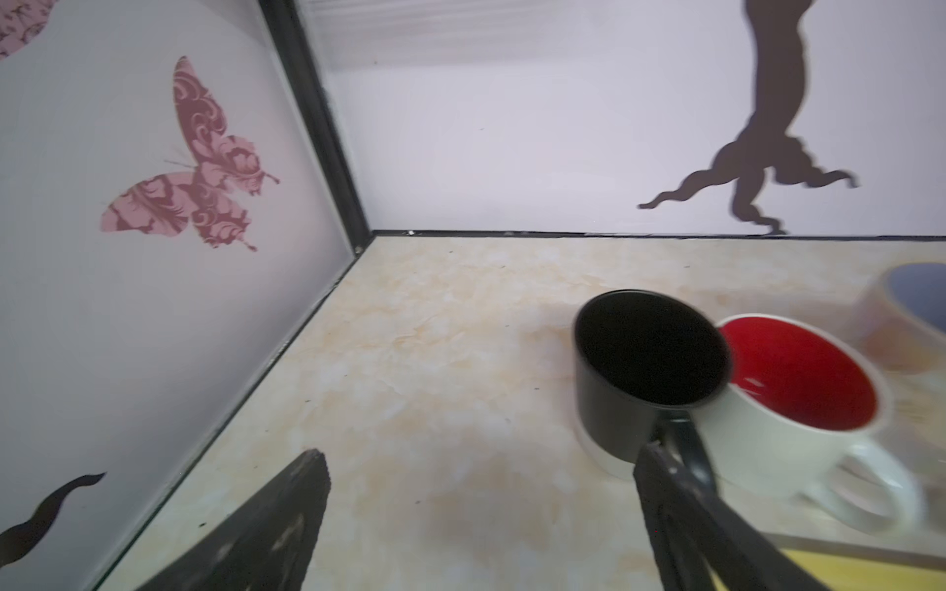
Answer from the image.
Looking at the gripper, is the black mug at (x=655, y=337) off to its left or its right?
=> Right
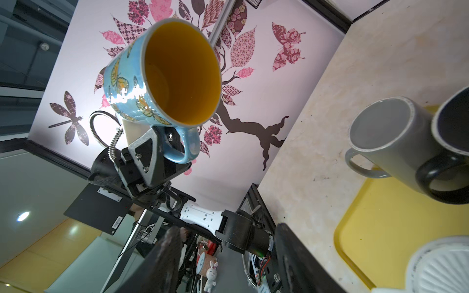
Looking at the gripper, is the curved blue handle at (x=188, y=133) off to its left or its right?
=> Left
